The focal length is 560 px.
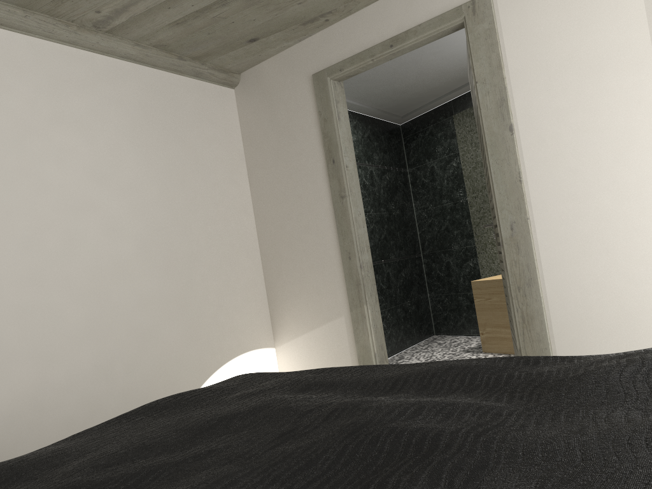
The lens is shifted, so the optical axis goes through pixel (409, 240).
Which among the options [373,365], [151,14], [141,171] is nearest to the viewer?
[373,365]

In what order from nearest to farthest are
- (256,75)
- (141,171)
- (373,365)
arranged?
(373,365) → (141,171) → (256,75)

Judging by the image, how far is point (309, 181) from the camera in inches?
165

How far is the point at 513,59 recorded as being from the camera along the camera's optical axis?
10.3 feet

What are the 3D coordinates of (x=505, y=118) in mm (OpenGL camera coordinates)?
(549, 696, -3184)

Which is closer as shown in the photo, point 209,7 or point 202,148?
point 209,7

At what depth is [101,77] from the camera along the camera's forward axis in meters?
3.56

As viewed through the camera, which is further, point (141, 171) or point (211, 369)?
point (211, 369)

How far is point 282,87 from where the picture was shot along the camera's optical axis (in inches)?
169

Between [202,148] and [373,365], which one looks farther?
[202,148]

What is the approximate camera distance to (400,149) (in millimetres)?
7223

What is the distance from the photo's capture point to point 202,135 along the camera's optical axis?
4239 millimetres

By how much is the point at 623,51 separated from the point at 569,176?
2.27 ft

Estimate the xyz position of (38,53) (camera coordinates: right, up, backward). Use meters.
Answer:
(-2.15, 1.08, -3.22)

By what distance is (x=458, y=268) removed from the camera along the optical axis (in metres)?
6.75

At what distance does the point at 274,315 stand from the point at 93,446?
329cm

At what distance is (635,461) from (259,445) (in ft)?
2.29

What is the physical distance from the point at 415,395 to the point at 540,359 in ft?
1.19

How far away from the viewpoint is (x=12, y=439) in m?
2.80

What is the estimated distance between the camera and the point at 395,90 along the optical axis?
231 inches

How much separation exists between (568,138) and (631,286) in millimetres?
860

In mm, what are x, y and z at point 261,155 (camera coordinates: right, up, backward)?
(-1196, 684, -4497)

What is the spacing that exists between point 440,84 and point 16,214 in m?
4.11
